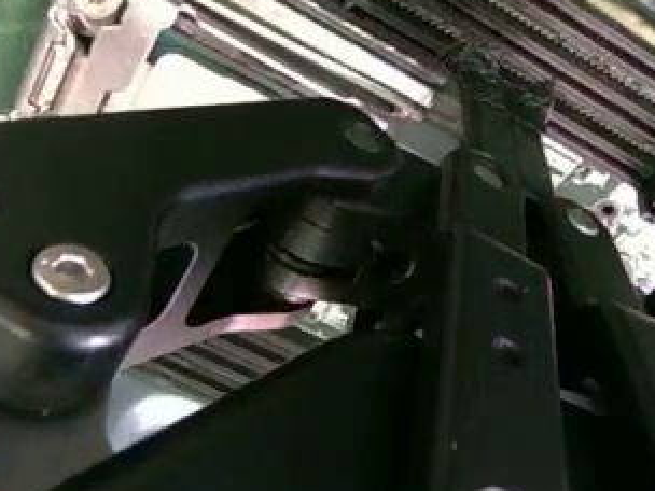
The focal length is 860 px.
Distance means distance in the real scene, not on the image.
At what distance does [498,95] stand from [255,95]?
4.9cm

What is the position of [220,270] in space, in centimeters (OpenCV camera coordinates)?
(-1.3, 0.3, 11.0)

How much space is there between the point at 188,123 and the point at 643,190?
104mm

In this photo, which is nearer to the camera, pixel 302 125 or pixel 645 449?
pixel 645 449

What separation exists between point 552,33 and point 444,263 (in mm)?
82

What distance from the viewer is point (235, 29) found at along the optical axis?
16.4cm

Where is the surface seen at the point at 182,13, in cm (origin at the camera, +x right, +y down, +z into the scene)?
(-2.7, -4.4, 16.2)

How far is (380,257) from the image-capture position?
4.41 inches

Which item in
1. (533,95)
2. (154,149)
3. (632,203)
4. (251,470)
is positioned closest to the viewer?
(251,470)

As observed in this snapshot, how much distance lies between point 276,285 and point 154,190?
0.027m

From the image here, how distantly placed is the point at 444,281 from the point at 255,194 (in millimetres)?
24

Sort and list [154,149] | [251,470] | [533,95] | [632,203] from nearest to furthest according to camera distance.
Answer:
[251,470]
[154,149]
[533,95]
[632,203]

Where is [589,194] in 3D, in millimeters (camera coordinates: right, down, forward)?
(57, -11, 182)

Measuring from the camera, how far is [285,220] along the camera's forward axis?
4.21 inches

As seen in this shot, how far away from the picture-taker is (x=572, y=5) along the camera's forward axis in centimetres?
14.7

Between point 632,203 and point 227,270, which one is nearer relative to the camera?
point 227,270

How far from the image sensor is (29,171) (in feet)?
0.272

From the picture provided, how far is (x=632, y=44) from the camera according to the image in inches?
5.89

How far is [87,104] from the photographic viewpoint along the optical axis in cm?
17.8

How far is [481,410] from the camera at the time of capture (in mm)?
73

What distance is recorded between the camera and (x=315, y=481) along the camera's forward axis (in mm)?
69
